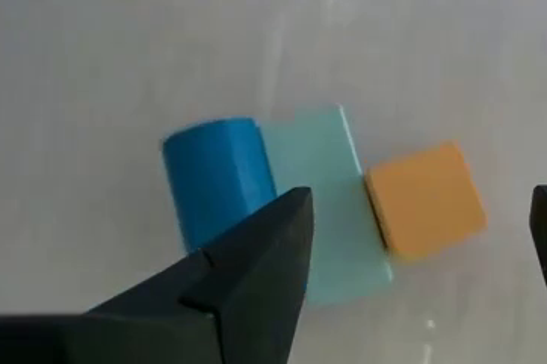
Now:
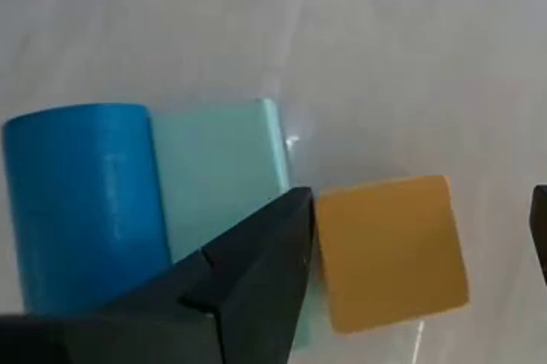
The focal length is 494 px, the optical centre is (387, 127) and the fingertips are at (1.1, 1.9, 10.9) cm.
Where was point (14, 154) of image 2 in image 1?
[171, 164]
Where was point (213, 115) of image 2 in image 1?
[302, 122]
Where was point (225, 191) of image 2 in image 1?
[316, 176]
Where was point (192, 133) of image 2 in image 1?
[288, 137]
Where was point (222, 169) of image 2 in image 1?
[313, 161]
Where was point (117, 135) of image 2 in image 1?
[237, 143]
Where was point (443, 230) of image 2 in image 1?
[461, 179]
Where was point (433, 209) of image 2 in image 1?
[452, 166]
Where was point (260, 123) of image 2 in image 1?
[337, 123]
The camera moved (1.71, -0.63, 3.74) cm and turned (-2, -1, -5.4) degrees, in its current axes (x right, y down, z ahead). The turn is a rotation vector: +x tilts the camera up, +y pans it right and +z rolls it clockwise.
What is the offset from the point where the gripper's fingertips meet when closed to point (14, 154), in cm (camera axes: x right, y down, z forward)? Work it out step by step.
Match in image 1: (171, 164)
Lens distortion: small
With the camera's turn undone = (171, 164) rotated by (2, 1, 5.4) degrees = (180, 127)
Disparity in x = 180 - 14 = 166 px
Pixels from centre = 180 - 387 = -207 px
Depth = (focal length * move right - pixels from centre * move ahead) / disparity = (494 * 1.71 - (-207) * 3.74) / 166 = (844.74 - (-774.18)) / 166 = 1618.92 / 166 = 9.8 cm
Right of the camera = (x - centre x) * depth / focal length = (14 - 387) * 9.8 / 494 = -7.4 cm
Down from the camera = (y - centre y) * depth / focal length = (154 - 127) * 9.8 / 494 = 0.5 cm
Offset = (right, down, depth) - fingertips = (-7.4, 0.5, 9.8) - (1.1, 1.9, 10.9) = (-8.5, -1.4, -1.1) cm
Would the fingertips close on that exact spot? no
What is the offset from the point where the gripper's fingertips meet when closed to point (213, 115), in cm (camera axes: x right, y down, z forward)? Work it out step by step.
Match in image 1: (302, 122)
Lens distortion: small
With the camera's turn undone = (302, 122) rotated by (2, 1, 5.4) degrees = (312, 97)
Disparity in x = 312 - 213 = 99 px
Pixels from centre = 312 - 387 = -75 px
Depth = (focal length * move right - pixels from centre * move ahead) / disparity = (494 * 1.71 - (-75) * 3.74) / 99 = (844.74 - (-280.5)) / 99 = 1125.24 / 99 = 11.4 cm
Right of the camera = (x - centre x) * depth / focal length = (213 - 387) * 11.4 / 494 = -4.0 cm
Down from the camera = (y - centre y) * depth / focal length = (115 - 127) * 11.4 / 494 = -0.3 cm
Offset = (right, down, depth) - fingertips = (-4.0, -0.3, 11.4) - (1.1, 1.9, 10.9) = (-5.1, -2.2, 0.5) cm
Would the fingertips close on that exact spot? no
